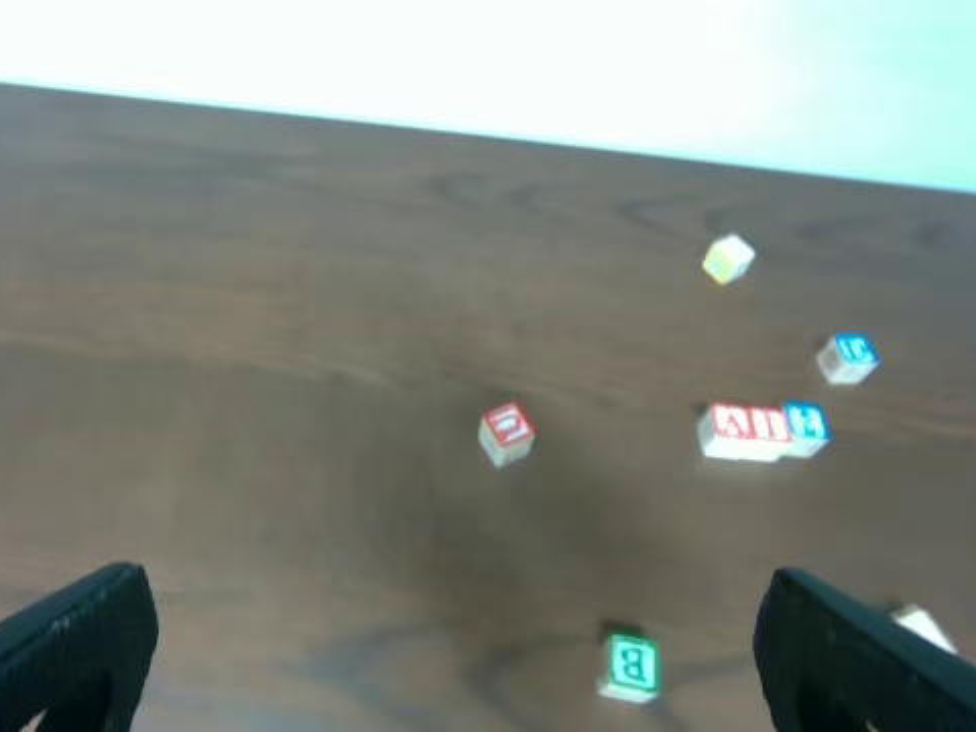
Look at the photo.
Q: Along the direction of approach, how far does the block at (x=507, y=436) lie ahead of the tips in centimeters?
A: Roughly 34.4 centimetres ahead of the tips.
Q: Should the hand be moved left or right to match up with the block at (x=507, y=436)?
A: Looks like right.
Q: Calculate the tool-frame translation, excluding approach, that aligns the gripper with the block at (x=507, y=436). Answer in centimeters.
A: Move 4.2 centimetres right and 18.7 centimetres down.
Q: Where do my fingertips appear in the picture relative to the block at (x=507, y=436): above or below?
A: In the picture, the fingertips are below the block at (x=507, y=436).
